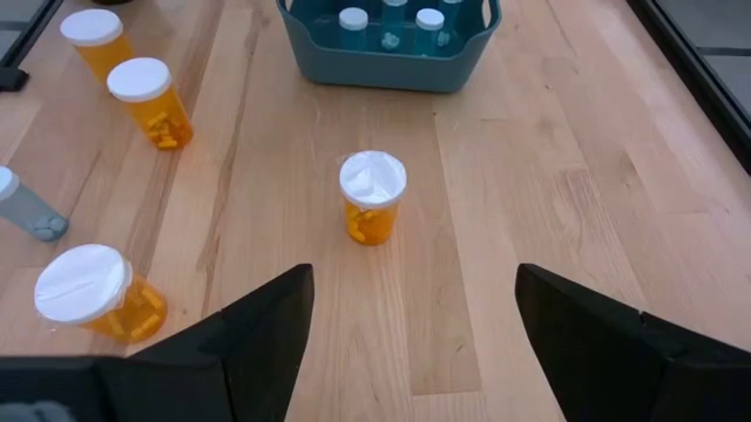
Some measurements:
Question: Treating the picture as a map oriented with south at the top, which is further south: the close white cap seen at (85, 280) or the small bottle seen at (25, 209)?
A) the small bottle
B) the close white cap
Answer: A

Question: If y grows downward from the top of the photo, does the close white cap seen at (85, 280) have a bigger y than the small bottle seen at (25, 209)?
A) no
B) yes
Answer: B

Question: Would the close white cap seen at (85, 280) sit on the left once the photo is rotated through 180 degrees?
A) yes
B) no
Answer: B

